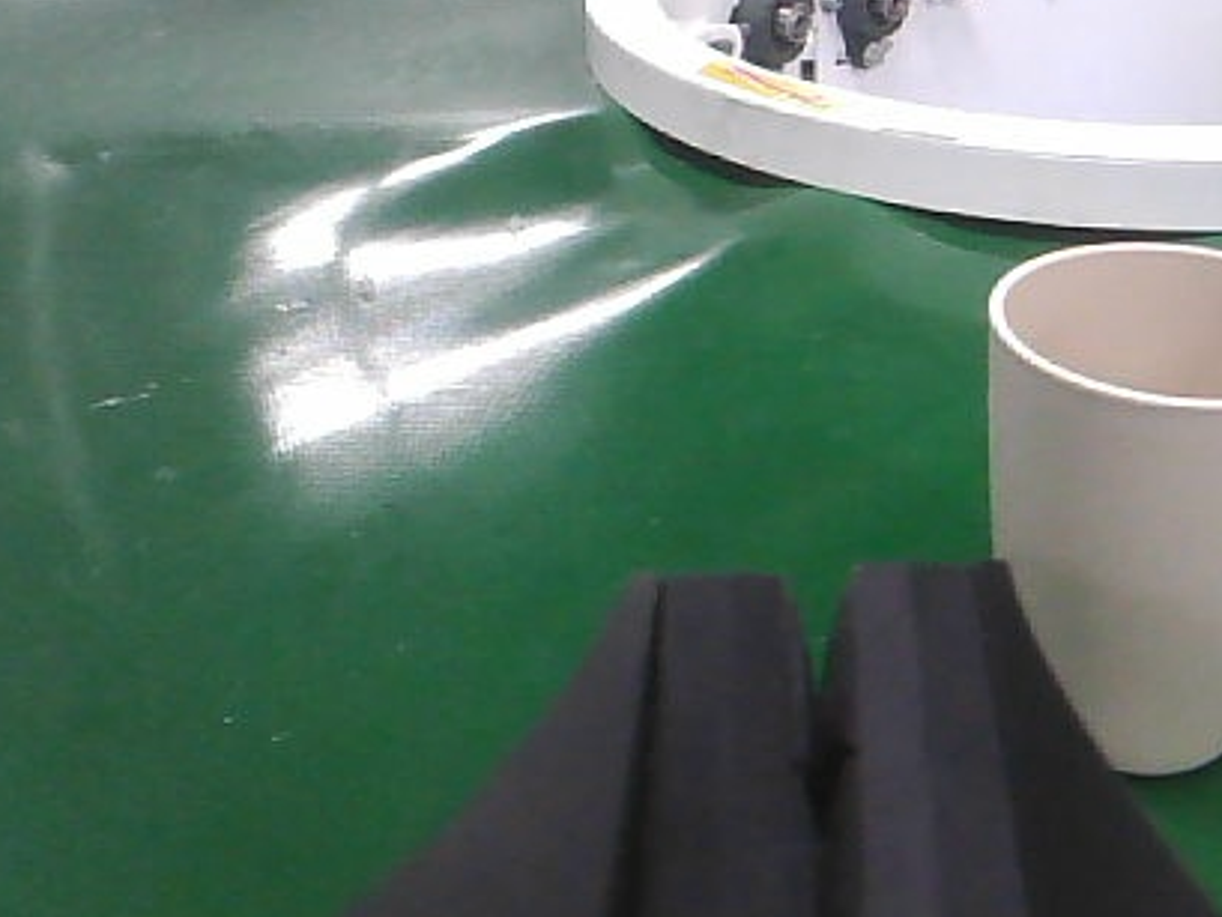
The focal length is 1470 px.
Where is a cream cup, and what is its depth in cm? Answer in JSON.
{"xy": [1175, 488], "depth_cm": 28.4}
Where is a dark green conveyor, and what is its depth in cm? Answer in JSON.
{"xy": [282, 401], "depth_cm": 47.4}
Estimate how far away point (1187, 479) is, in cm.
28.3
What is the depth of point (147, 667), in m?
0.36
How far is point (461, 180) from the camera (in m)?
0.65
